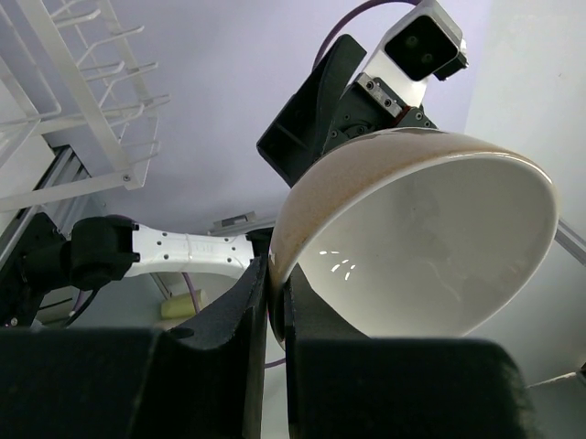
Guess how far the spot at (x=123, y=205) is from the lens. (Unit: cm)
79 cm

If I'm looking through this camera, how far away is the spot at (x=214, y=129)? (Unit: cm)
72 cm

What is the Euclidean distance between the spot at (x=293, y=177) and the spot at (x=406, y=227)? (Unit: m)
0.07 m

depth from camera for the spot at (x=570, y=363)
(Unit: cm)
225 cm

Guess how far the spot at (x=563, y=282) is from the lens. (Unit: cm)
157 cm

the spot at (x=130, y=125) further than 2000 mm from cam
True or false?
false

